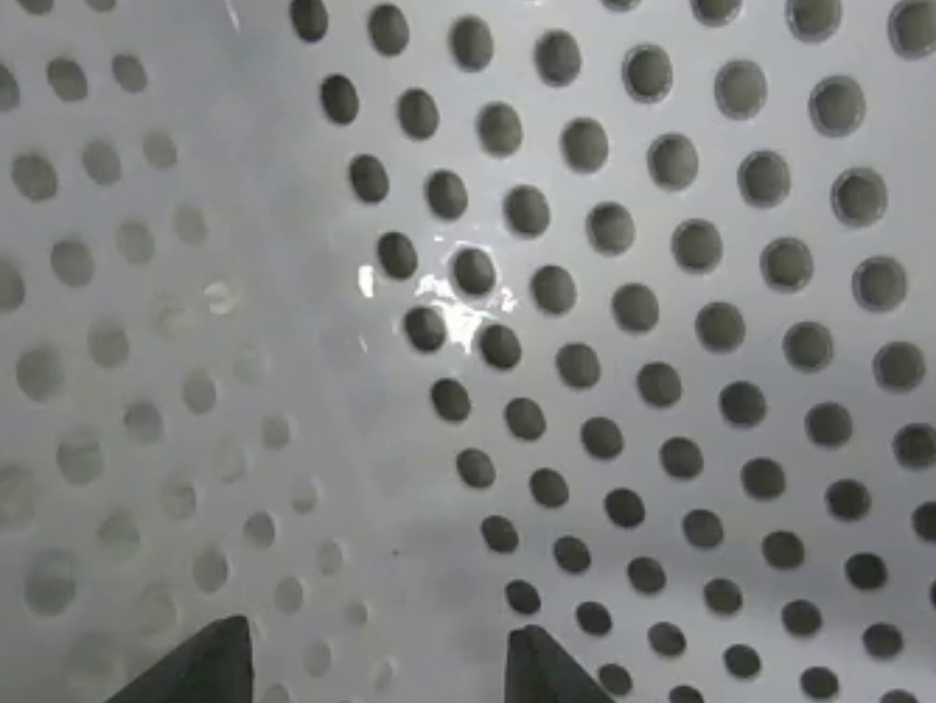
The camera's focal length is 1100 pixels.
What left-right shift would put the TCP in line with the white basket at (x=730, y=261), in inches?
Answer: 2.0 to the right
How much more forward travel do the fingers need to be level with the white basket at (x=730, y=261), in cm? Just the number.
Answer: 4.6
